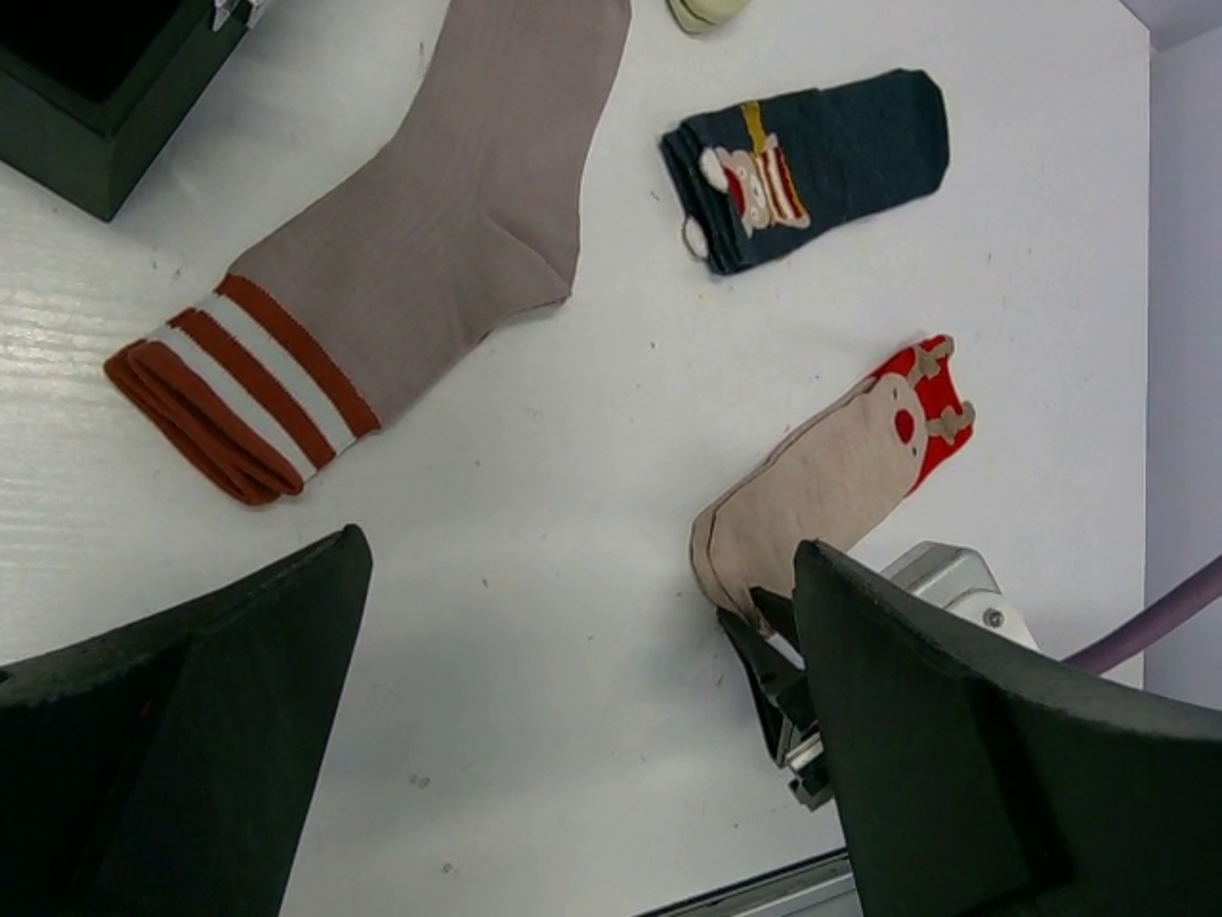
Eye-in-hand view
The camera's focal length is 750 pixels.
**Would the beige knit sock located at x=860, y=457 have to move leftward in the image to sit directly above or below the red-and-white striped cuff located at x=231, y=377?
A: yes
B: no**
A

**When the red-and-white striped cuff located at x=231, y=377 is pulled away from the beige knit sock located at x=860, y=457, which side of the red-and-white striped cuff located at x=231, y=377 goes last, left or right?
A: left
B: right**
B

